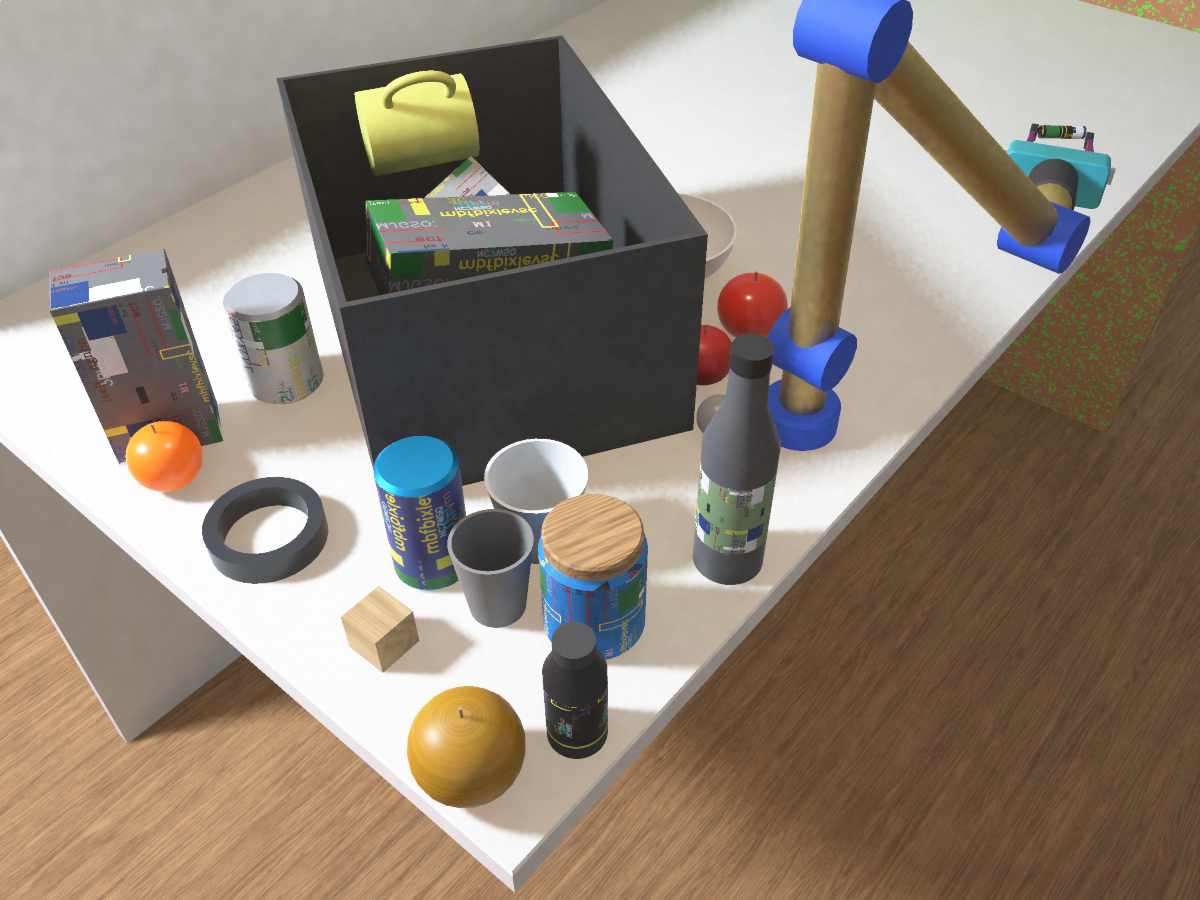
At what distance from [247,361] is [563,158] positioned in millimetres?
440

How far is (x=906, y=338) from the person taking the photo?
1137 mm

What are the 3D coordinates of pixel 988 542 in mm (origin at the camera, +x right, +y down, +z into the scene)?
(700, 167, 1958)

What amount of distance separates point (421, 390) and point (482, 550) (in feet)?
0.466

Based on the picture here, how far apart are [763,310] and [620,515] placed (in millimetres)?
367

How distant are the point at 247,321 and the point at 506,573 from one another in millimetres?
373

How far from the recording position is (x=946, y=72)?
157.0 cm

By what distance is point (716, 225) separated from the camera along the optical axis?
122.7cm

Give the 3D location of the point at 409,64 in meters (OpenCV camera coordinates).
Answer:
(-0.196, -0.396, 1.117)

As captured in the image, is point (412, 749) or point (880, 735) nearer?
point (412, 749)

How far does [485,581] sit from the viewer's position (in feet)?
2.695

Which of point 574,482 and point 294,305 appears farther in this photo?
point 294,305

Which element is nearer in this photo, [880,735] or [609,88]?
[609,88]

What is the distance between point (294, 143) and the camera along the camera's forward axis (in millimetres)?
996

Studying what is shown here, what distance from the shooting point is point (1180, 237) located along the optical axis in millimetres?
1848

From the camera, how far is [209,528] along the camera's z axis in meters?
0.923

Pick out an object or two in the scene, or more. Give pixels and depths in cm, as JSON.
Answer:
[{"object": "box", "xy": [134, 347], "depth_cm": 93.3}, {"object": "can", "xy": [420, 508], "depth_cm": 82.9}]

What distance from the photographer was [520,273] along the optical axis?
851 mm
